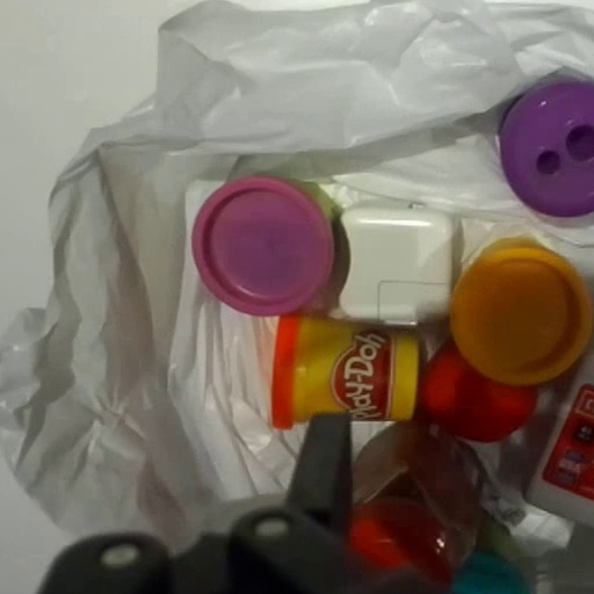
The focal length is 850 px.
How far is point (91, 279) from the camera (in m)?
0.28
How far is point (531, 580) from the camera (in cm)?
36.1
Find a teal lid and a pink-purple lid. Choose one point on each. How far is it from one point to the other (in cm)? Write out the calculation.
Teal lid: pixel (492, 587), depth ≈ 32.1 cm
Pink-purple lid: pixel (260, 233), depth ≈ 30.5 cm
Difference in the image plane ≈ 15.6 cm
Depth difference = 32.1 − 30.5 = 1.6 cm
Total distance = √(difference in the image plane² + depth difference²) = √(15.6² + 1.6²) = 15.7 cm
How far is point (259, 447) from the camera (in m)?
0.37
